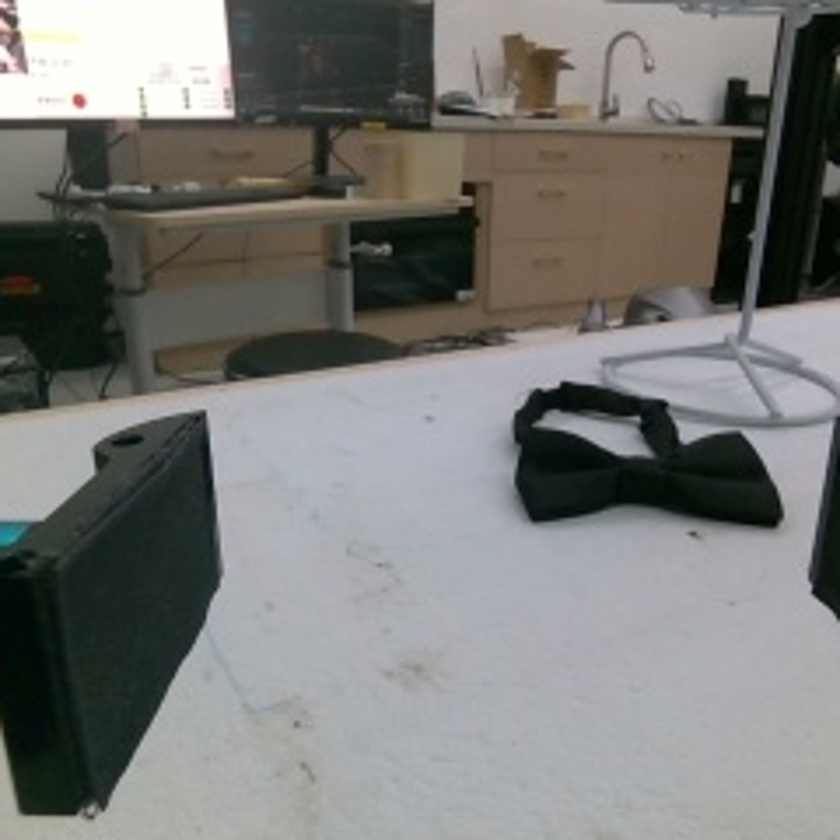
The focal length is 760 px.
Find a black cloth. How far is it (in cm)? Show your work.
Location: (705, 481)
Edge pixels: (518, 450), (756, 457)
Size in pixels = √((756 − 518)² + (457 − 450)²) = 238 px
True size ≈ 9.5 cm
Depth = focal length × true size ÷ size in pixels = 760 × 9.5 ÷ 238 = 30.3 cm
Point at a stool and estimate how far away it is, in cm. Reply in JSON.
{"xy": [302, 351], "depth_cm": 131.8}
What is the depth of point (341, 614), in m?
0.232
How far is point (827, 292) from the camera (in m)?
3.462
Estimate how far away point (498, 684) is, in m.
0.202
